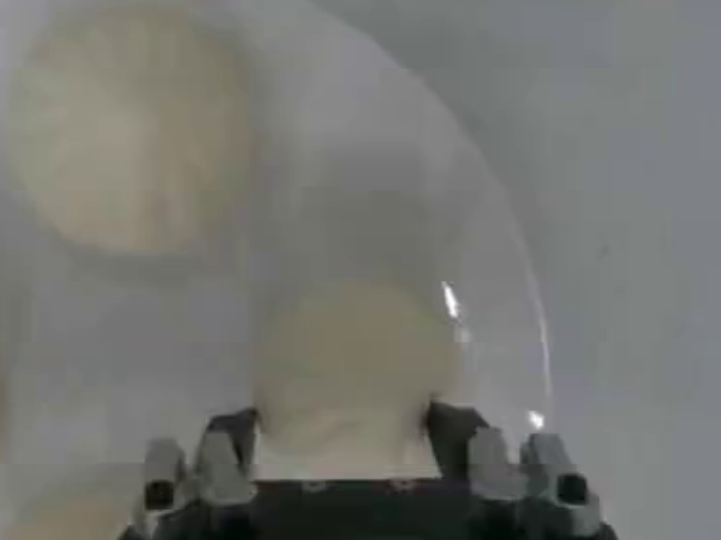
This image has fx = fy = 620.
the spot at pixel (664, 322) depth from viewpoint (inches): 11.8
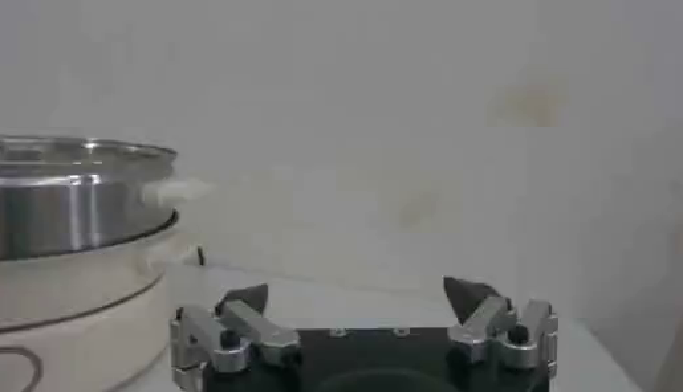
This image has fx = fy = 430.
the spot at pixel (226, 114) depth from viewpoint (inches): 28.3
